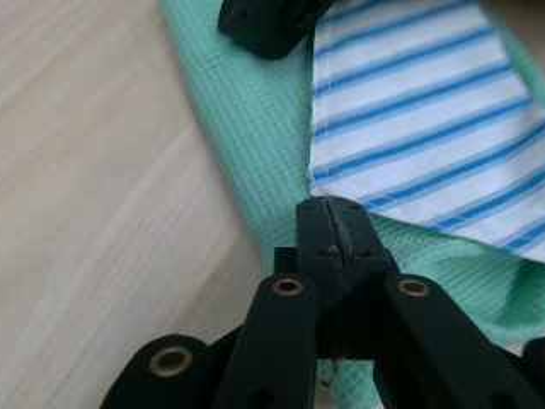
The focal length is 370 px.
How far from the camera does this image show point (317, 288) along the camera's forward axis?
7.5cm

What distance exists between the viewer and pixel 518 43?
160mm

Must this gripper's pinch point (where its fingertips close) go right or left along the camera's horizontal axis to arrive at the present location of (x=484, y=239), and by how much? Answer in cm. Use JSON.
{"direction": "right", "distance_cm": 4.4}

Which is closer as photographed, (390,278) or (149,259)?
(390,278)

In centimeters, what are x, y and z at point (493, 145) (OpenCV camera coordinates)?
(7.8, -2.1, 12.5)

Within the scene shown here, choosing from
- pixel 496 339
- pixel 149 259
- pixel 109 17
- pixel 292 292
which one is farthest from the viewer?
pixel 109 17

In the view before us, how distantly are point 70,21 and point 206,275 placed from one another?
12.0cm

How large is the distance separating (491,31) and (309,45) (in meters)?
0.075

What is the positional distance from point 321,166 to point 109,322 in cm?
8.1

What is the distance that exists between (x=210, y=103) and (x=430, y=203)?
8.2cm

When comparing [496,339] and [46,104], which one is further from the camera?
[46,104]

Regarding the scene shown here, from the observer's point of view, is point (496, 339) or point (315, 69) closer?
point (496, 339)

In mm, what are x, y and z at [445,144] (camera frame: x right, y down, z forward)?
(60, -21, 124)

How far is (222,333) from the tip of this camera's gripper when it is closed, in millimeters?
47

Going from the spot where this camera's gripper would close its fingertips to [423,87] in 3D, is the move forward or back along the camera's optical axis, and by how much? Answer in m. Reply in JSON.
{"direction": "forward", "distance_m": 0.021}

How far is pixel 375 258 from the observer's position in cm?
7.5

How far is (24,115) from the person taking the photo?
13.9 centimetres

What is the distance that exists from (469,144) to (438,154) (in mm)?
14

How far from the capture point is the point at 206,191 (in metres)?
0.132

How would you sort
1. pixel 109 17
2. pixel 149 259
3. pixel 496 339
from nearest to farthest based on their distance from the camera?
pixel 496 339 → pixel 149 259 → pixel 109 17

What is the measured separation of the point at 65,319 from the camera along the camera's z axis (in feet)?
0.380

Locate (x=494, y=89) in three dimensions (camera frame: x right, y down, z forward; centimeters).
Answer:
(8.5, -4.4, 13.5)

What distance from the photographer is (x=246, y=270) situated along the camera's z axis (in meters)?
0.122

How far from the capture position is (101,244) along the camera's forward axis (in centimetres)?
12.4

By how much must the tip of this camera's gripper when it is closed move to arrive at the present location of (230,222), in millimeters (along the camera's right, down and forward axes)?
(-31, 0, 16)

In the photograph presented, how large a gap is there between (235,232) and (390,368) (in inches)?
2.76

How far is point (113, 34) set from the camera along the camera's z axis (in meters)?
0.153
